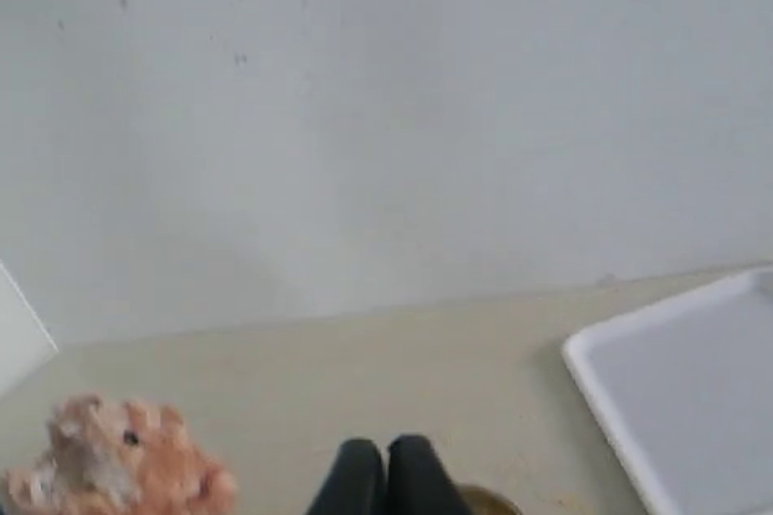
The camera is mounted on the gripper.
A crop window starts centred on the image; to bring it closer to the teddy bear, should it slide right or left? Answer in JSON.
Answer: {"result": "left"}
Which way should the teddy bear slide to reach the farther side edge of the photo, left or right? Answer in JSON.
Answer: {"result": "right"}
